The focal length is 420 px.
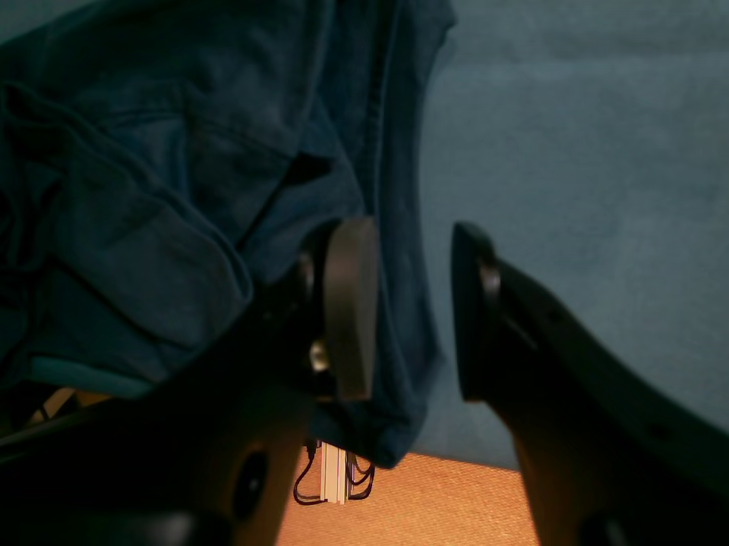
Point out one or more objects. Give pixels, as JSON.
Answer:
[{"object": "T-shirt", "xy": [151, 189]}]

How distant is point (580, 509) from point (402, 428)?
0.387 ft

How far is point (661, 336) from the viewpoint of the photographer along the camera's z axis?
149 mm

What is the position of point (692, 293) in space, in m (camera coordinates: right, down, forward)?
(0.125, 0.008, 0.145)

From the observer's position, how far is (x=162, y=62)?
0.608 ft

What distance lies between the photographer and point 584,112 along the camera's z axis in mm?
156

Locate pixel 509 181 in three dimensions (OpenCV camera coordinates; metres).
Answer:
(0.060, -0.038, 0.166)

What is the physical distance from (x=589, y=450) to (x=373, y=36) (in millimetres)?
175

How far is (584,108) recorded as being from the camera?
0.16m

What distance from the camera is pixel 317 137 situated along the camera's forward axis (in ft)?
0.57

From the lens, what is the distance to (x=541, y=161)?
16.2cm

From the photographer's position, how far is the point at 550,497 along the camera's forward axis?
70mm

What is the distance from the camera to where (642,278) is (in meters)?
0.15

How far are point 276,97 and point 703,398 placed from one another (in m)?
0.21

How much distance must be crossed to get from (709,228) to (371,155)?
0.14 m
